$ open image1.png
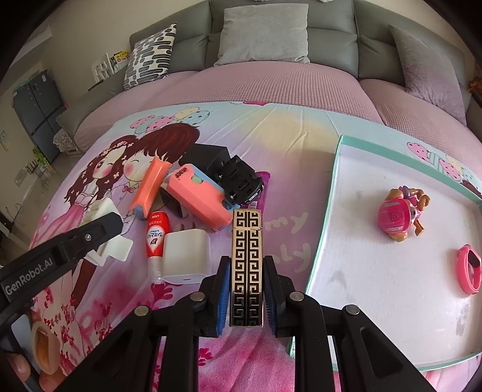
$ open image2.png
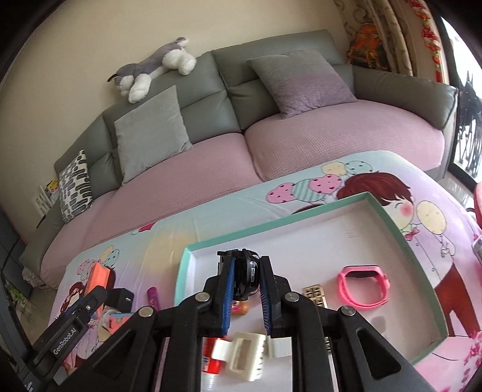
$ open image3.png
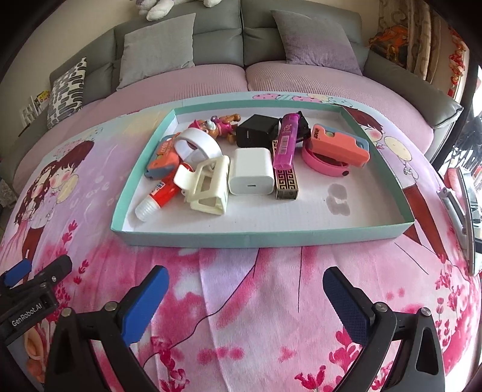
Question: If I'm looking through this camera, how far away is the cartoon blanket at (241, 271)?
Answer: The cartoon blanket at (241, 271) sits 14 centimetres from the camera.

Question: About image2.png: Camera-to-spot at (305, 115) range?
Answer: The estimated depth of the spot at (305, 115) from the camera is 64 centimetres.

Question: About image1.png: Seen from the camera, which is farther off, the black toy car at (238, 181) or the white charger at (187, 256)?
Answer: Of the black toy car at (238, 181) and the white charger at (187, 256), the more remote from the camera is the black toy car.

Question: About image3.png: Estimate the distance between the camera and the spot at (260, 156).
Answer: The distance from the camera to the spot at (260, 156) comes out to 17 centimetres.

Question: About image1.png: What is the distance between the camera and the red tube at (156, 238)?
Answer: The distance from the camera to the red tube at (156, 238) is 16 centimetres.

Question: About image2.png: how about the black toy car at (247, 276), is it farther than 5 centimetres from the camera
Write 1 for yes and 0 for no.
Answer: 1

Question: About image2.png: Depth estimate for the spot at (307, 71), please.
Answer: The distance from the camera to the spot at (307, 71) is 62 centimetres.

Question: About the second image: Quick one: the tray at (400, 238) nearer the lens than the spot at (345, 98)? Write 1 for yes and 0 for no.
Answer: 1

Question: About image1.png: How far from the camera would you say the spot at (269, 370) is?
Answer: The depth of the spot at (269, 370) is 10 centimetres.

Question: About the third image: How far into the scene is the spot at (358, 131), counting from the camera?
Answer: Judging by eye, the spot at (358, 131) is 21 centimetres from the camera.

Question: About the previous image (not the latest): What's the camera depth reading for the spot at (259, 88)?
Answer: The depth of the spot at (259, 88) is 75 centimetres.

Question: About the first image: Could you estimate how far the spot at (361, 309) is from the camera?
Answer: The photo places the spot at (361, 309) at a depth of 12 centimetres.

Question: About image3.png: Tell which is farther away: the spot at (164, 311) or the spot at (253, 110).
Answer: Comparing how far the spot at (164, 311) and the spot at (253, 110) are from the camera, the farther is the spot at (253, 110).

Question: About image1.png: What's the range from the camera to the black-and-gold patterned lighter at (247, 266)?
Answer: Judging by eye, the black-and-gold patterned lighter at (247, 266) is 11 centimetres from the camera.

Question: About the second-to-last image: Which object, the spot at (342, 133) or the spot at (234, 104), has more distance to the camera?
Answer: Of the spot at (342, 133) and the spot at (234, 104), the one farther from the camera is the spot at (234, 104).

